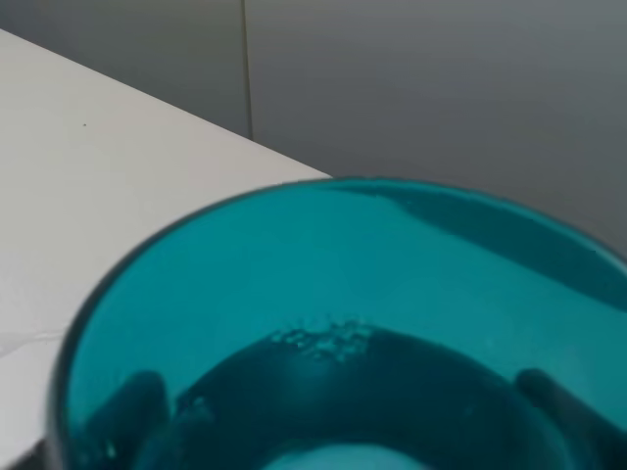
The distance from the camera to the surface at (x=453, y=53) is 33.6 centimeters.
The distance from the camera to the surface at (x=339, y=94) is 39.9 centimeters.
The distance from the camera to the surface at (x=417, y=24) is 33.8 centimeters.
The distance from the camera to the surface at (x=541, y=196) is 35.4 centimeters.
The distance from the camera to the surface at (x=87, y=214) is 27.2 centimeters.
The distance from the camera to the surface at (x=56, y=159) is 30.7 centimeters.
